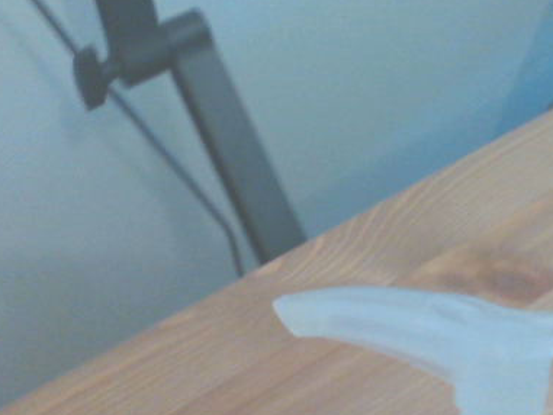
Comparing point (552, 87) and point (325, 121), the more distant object is point (552, 87).
Looking through the camera, point (394, 84) is about 1227 mm away.
Between point (550, 289) and point (23, 34), the one closer to the camera is point (550, 289).
The Euclidean distance from point (550, 289) to point (394, 84) measures 794 mm.
Checking point (148, 102) against point (182, 68), the farther from the camera turns out to be point (148, 102).
